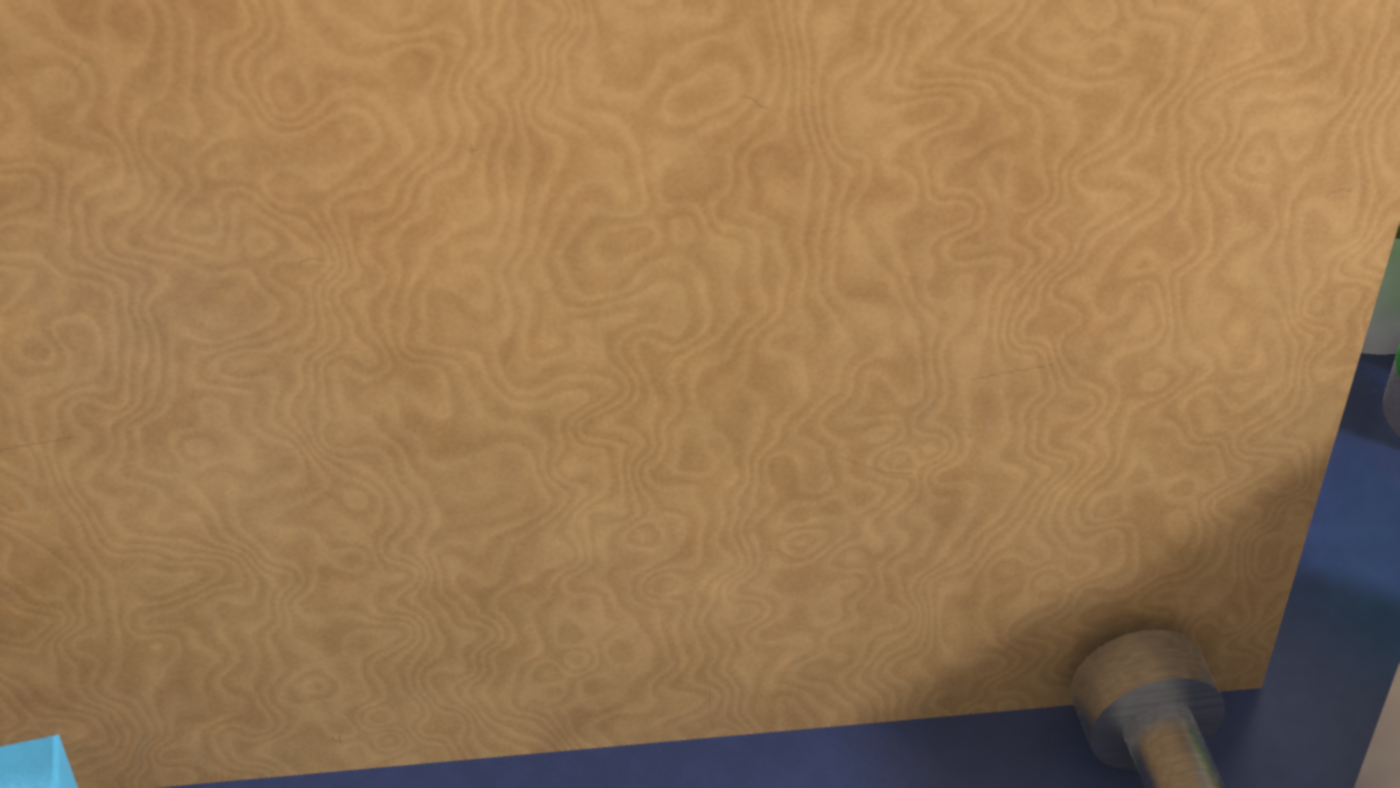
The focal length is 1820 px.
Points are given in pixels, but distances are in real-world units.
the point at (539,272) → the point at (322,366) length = 45 mm.
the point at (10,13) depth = 283 mm.
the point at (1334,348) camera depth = 359 mm.
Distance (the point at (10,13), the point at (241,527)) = 115 mm.
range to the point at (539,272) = 326 mm.
